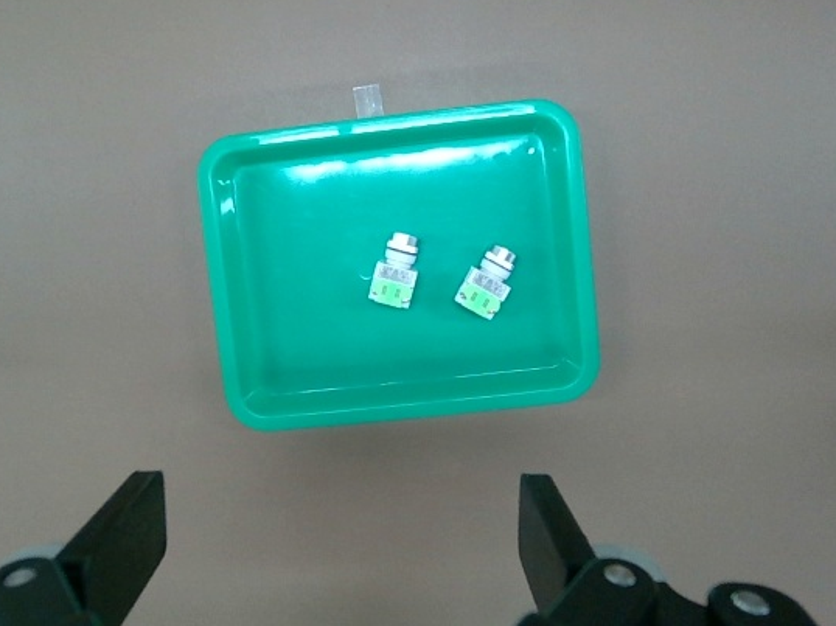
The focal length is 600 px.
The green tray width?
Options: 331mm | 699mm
331mm
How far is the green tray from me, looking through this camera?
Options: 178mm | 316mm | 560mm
560mm
